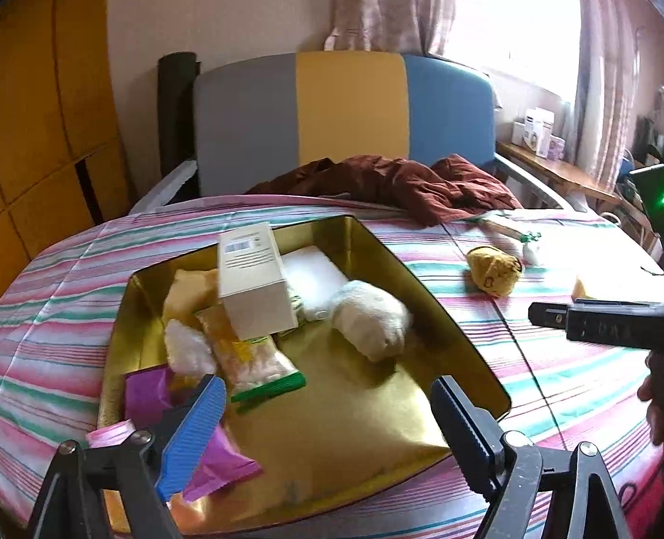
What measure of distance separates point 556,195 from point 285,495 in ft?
3.291

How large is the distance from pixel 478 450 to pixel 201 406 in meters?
0.093

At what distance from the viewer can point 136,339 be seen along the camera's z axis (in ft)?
0.806

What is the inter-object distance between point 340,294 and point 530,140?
4.613 feet

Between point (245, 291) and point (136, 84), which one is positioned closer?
point (245, 291)

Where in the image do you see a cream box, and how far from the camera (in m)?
(253, 279), 0.206 m

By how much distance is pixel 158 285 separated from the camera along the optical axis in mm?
294

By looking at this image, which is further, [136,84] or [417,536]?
[136,84]

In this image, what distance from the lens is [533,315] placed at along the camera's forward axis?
181 mm

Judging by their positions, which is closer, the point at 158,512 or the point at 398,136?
the point at 158,512

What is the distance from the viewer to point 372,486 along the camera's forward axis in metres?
0.154

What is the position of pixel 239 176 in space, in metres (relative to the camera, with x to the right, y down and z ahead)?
(-0.324, -0.337, 0.957)

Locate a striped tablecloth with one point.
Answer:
(47,307)

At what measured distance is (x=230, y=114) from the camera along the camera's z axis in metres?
0.860

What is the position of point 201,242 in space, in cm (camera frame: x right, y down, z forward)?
(-20.2, -4.5, 41.7)

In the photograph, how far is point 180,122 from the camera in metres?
0.901

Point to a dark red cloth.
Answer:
[399, 180]

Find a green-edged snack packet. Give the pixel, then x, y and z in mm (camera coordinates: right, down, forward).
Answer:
[253,358], at (-62, 70, 216)

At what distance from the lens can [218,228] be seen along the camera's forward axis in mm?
445

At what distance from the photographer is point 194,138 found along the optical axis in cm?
90.1

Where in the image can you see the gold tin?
(446, 311)

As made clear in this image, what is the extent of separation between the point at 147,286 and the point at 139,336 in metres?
0.063
